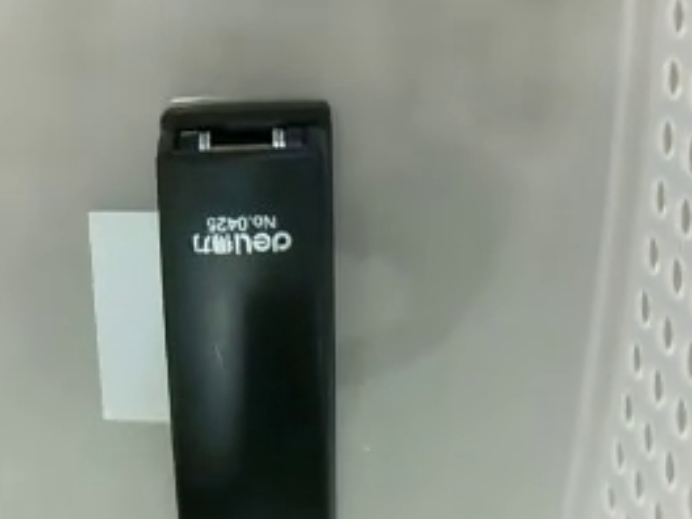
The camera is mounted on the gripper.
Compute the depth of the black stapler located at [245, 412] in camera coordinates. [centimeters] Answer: 15.6 cm
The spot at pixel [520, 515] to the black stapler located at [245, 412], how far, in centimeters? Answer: 9.6 cm
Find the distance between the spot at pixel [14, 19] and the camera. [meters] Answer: 0.174 m
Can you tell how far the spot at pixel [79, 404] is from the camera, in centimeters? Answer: 20.5 cm
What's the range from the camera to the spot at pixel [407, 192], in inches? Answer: 7.6 in
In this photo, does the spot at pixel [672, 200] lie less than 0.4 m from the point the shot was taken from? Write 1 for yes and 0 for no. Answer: 1
